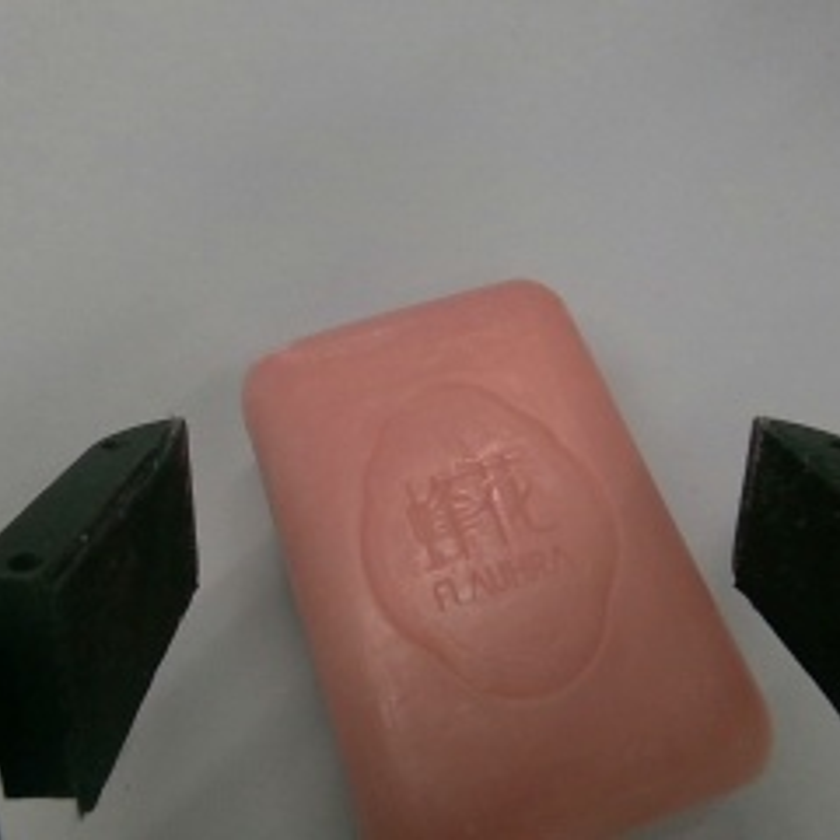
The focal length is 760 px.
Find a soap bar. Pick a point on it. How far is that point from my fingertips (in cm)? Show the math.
Where the fingertips would meet: pixel (450, 470), depth ≈ 11.4 cm
Soap bar: pixel (509, 561), depth ≈ 9.8 cm
Ahead = object depth - fingertip depth = 9.8 - 11.4 = -1.6 cm
Right of the fingertips ≈ 0.6 cm
Down from the fingertips ≈ 1.1 cm
Distance = sqrt(ahead^2 + right^2 + down^2) = sqrt((-1.6)^2 + 0.6^2 + 1.1^2) = 2.0 cm
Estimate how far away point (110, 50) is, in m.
0.179
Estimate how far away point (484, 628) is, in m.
0.094
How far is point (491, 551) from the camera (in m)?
0.098
